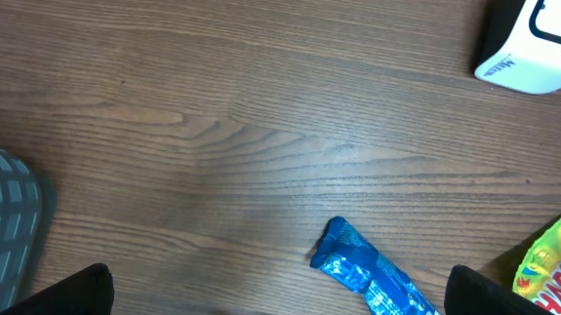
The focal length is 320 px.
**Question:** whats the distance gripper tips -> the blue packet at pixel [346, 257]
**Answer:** 22.9 cm

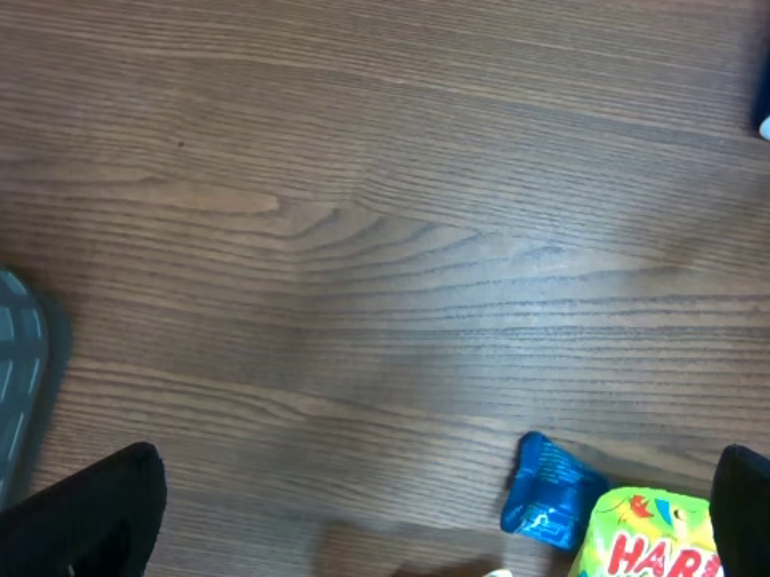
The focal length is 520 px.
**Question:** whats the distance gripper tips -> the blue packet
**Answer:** 24.6 cm

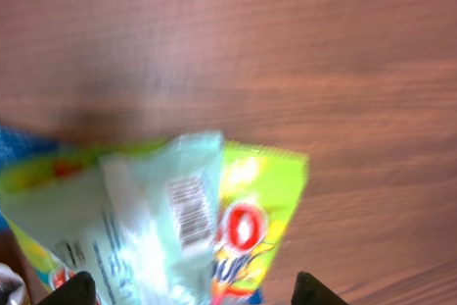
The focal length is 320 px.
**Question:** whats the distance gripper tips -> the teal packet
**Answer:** 3.4 cm

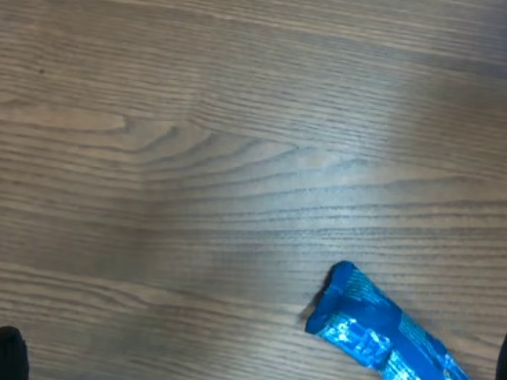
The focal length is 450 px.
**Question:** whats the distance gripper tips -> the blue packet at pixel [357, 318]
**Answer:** 23.0 cm

